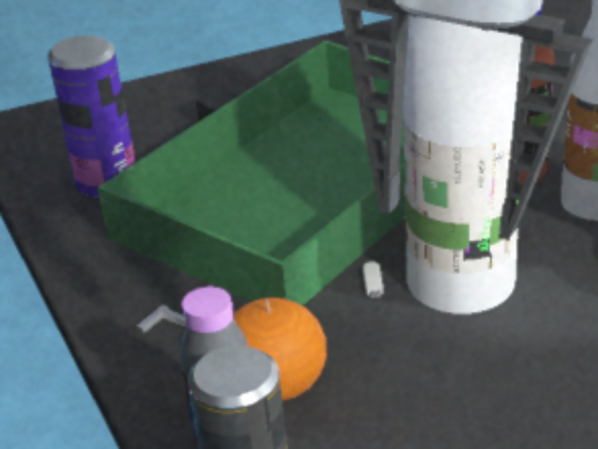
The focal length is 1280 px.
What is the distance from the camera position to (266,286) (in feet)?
3.31

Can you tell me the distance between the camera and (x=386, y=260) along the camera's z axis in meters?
1.06

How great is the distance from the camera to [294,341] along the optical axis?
898 mm

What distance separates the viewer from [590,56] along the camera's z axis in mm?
1012

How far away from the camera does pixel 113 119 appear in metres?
1.12

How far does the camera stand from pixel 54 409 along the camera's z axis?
7.219ft

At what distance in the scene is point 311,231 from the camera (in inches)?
43.25

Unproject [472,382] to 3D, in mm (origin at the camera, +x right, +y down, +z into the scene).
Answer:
(127, 117, 937)

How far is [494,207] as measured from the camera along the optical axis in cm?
94.8

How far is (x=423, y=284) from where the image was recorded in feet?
3.29
